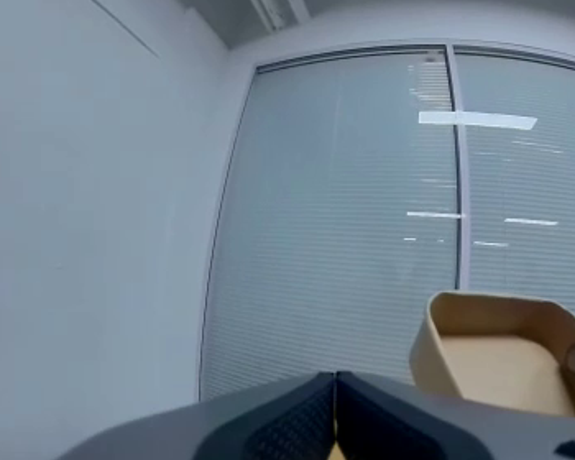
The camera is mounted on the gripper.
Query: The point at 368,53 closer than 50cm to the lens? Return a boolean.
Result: false
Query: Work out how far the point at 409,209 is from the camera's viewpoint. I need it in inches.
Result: 32.2in
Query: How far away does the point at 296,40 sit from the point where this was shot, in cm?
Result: 124.6cm
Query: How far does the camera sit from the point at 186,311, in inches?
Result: 40.2in
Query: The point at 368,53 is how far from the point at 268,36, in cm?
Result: 65.3cm
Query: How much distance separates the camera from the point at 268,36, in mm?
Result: 1344mm
